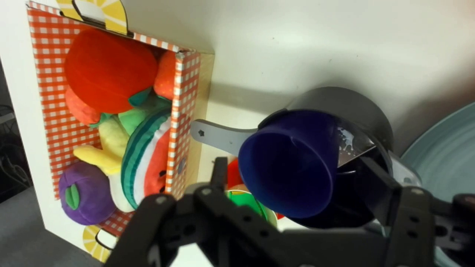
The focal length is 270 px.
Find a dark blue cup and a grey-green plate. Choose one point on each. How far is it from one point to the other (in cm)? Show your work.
Dark blue cup: at (289, 152), depth ≈ 27.4 cm
Grey-green plate: at (439, 156), depth ≈ 25.0 cm
Offset in the image plane ≈ 13.3 cm
Depth offset = 27.4 − 25.0 = 2.4 cm
Total distance = √(offset in the image plane² + depth offset²) = √(13.3² + 2.4²) = 13.5 cm
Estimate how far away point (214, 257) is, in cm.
10.7
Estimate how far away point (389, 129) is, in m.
0.24
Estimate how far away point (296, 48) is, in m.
0.27
